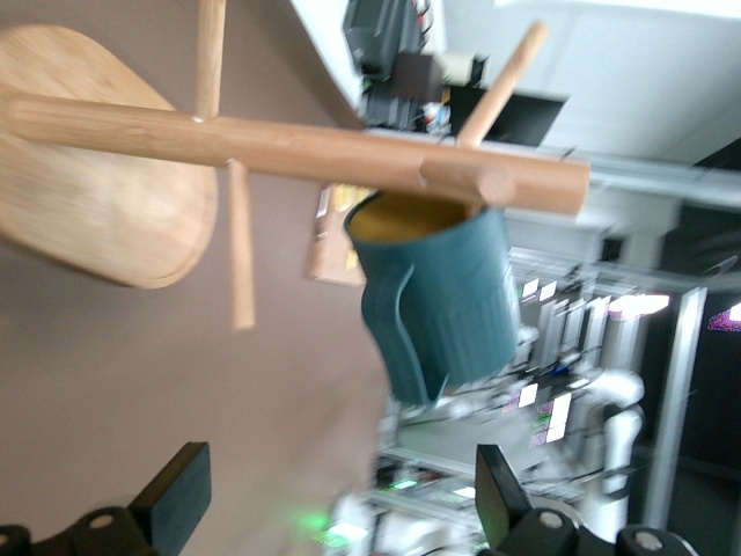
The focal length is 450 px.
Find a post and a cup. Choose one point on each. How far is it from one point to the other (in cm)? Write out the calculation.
Post: at (290, 139), depth ≈ 19.8 cm
Cup: at (446, 301), depth ≈ 20.7 cm
Gap in the image plane ≈ 10.1 cm
Depth gap = 20.7 - 19.8 = 0.9 cm
Straight-line distance = sqrt(gap in the image plane^2 + depth gap^2) = sqrt(10.1^2 + 0.9^2) = 10.1 cm
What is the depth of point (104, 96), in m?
0.285
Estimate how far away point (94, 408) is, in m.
0.336
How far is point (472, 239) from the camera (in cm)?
19.3
